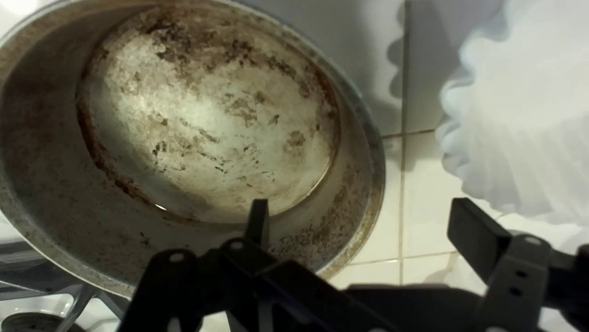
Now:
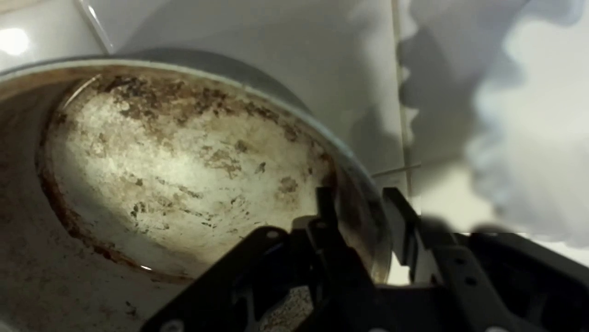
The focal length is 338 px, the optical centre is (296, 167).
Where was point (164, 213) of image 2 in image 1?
[182, 154]
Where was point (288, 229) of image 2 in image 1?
[291, 181]
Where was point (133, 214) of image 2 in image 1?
[155, 152]
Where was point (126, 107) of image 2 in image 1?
[162, 49]
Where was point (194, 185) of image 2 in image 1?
[213, 130]
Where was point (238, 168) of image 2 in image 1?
[254, 117]
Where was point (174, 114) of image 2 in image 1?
[204, 60]
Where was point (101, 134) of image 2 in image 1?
[137, 73]
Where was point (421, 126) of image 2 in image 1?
[419, 95]
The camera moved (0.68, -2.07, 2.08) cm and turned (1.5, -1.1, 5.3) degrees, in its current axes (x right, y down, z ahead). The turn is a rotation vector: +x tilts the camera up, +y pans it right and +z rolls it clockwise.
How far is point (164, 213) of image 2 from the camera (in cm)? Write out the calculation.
Match in image 1: (182, 154)
Lens distortion: small
With the camera's turn undone = (182, 154) rotated by (-1.5, 1.1, -5.3) degrees = (189, 173)
Disparity in y = 173 - 213 = -40 px
Pixels from centre = 173 - 167 = 6 px
Depth = (focal length × move down - pixels from centre × move ahead) / disparity = (338 × (-2.07) - 6 × 2.08) / (-40) = (-699.66 - 12.48) / (-40) = -712.14 / (-40) = 17.8 cm
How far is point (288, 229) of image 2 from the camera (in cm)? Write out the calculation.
Match in image 1: (291, 181)
Lens distortion: small
With the camera's turn undone = (291, 181) rotated by (-1.5, 1.1, -5.3) degrees = (299, 190)
Disparity in y = 190 - 229 = -39 px
Pixels from centre = 190 - 167 = 23 px
Depth = (focal length × move down - pixels from centre × move ahead) / disparity = (338 × (-2.07) - 23 × 2.08) / (-39) = (-699.66 - 47.84) / (-39) = -747.5 / (-39) = 19.2 cm
